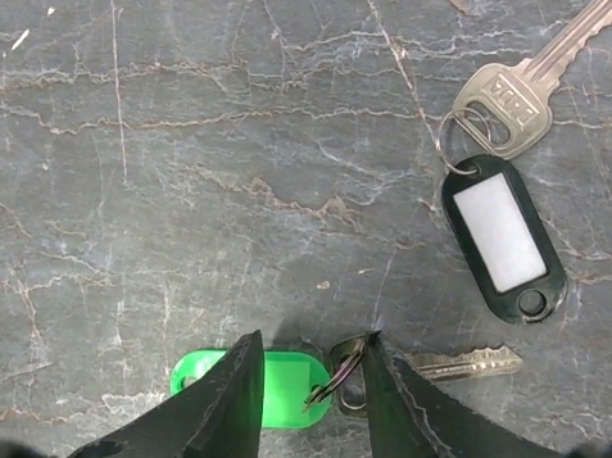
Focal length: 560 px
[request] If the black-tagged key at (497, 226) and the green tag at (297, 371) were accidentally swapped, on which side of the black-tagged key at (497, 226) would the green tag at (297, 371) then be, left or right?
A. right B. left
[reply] A.
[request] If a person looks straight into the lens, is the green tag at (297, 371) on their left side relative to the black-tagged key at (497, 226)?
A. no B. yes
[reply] A.
